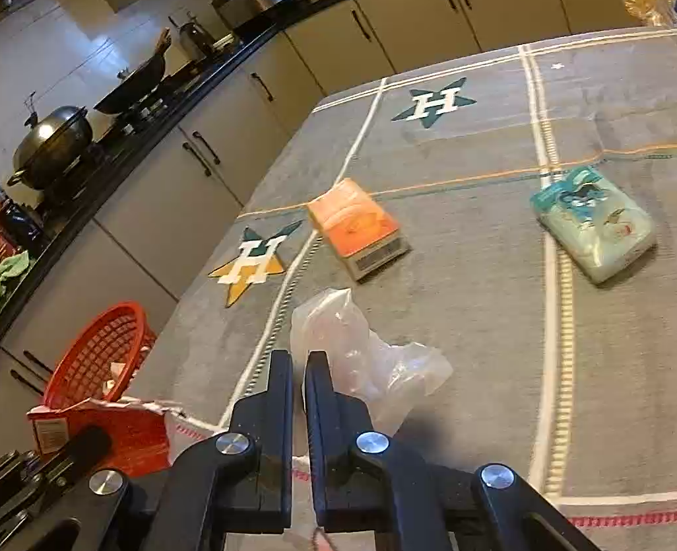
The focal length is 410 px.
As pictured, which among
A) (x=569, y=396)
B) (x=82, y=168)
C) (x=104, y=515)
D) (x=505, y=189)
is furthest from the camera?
(x=82, y=168)

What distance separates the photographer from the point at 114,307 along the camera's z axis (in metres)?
0.463

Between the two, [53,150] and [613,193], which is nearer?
[613,193]

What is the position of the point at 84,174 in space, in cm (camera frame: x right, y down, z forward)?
(-77.4, -30.8, 103.5)

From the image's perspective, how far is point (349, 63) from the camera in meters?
1.505

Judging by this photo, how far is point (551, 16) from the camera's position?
1.051m

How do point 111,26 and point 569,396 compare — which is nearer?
point 569,396

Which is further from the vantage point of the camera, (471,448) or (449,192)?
(449,192)

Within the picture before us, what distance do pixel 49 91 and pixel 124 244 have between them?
851mm

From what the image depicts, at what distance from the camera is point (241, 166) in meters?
1.264

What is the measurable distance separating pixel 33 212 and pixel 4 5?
2.595 ft

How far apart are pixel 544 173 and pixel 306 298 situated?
0.213 metres

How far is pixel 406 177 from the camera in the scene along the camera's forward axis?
36.4 centimetres

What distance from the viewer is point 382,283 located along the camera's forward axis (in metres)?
0.289

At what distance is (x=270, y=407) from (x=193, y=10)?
7.384 feet

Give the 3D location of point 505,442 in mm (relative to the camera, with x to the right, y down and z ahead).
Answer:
(84, 82, 177)

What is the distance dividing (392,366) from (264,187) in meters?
0.380

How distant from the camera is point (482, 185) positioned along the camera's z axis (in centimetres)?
30.7

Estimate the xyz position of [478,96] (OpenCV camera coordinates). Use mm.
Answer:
(161, -194, 400)

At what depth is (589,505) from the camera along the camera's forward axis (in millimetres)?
134

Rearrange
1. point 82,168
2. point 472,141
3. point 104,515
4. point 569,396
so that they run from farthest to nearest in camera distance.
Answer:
point 82,168 > point 472,141 > point 569,396 > point 104,515

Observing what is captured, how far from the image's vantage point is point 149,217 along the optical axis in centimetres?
98.2

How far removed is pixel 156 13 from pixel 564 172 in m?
2.007
